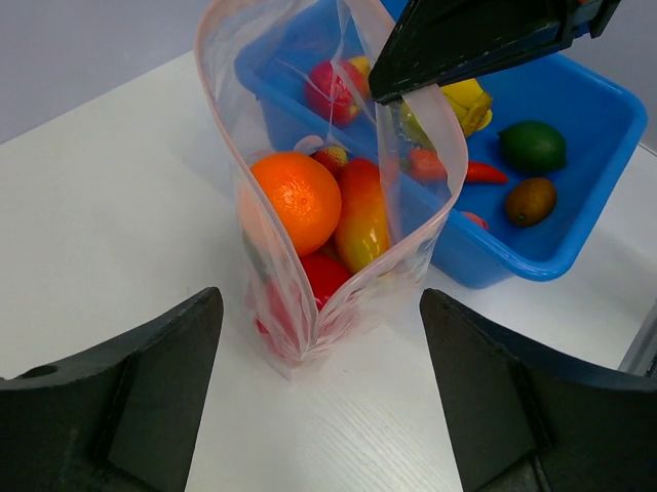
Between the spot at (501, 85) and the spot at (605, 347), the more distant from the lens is the spot at (501, 85).
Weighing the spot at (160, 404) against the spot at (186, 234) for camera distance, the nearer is the spot at (160, 404).
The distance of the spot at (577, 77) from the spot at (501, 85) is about 9.1 centimetres.
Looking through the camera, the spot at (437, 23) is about 16.7 centimetres away.
